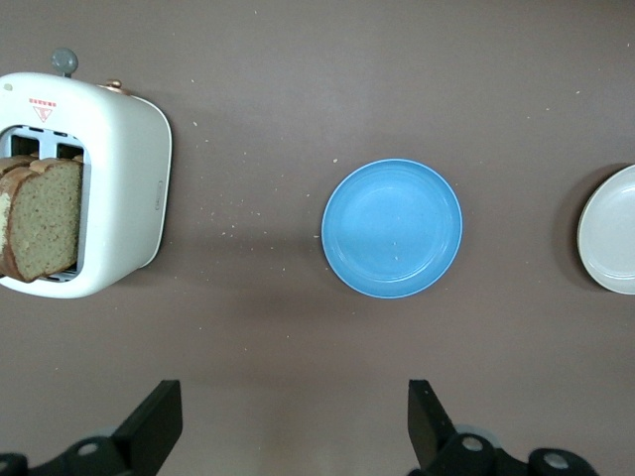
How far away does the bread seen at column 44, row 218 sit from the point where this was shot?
approximately 14 in
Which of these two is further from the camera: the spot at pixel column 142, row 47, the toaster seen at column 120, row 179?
the spot at pixel column 142, row 47
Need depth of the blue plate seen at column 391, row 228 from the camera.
approximately 22 in
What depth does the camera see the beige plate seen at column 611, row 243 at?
approximately 22 in
